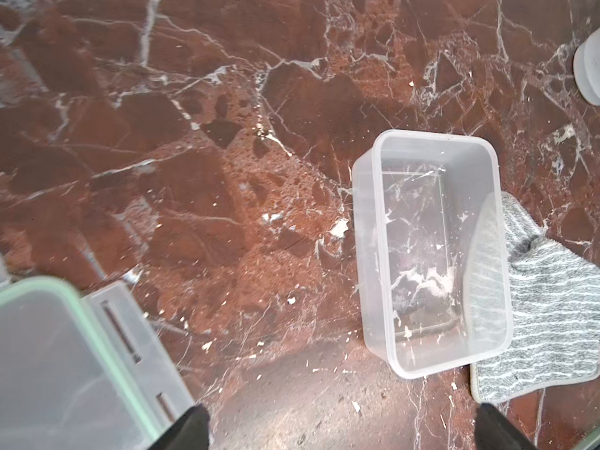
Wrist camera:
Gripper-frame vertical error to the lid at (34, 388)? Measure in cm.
9.4 centimetres down
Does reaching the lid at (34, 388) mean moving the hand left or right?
left
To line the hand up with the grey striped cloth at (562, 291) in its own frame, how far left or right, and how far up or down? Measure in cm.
27.1 centimetres to the right; 14.6 centimetres down
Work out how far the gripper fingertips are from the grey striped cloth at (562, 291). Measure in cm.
40.6 centimetres
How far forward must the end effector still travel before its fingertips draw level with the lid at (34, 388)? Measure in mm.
89 millimetres
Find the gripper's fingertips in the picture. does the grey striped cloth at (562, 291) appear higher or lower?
higher
